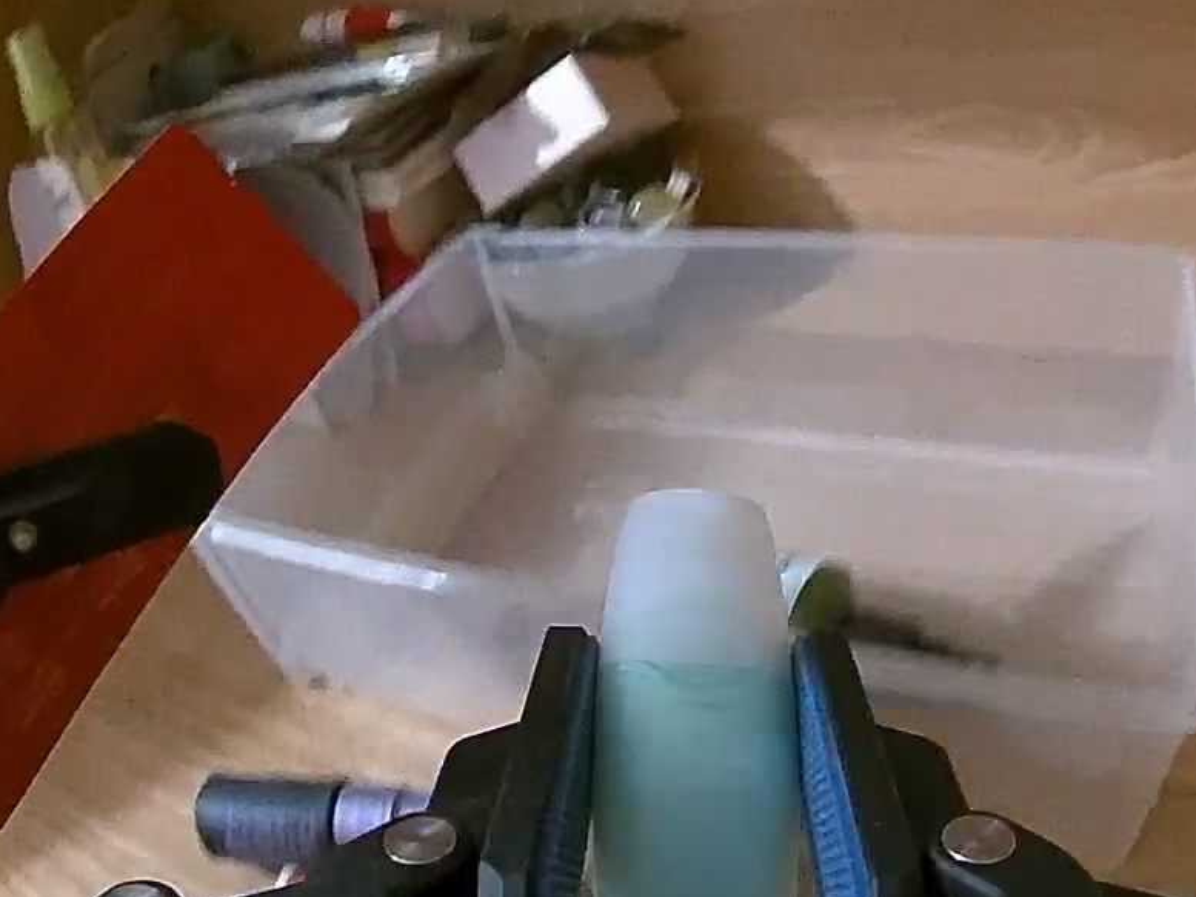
How wide is the frosted cap where the fingers would close on it?
Approx. 22 mm
Pick the farther one: the purple-and-black tube or the frosted cap.
The purple-and-black tube
